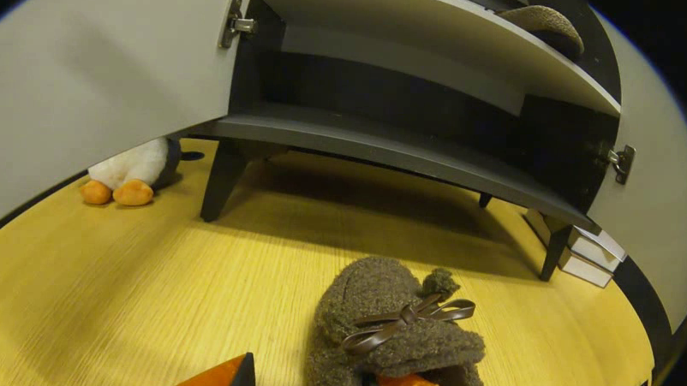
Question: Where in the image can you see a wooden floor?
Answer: (109, 314)

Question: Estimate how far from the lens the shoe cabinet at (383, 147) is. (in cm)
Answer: Around 24.1 cm.

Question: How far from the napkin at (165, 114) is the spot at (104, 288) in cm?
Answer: The camera can't see the napkin from here.

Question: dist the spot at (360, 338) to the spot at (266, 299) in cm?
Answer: Around 11.6 cm.

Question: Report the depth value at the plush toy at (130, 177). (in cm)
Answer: Around 27.3 cm.

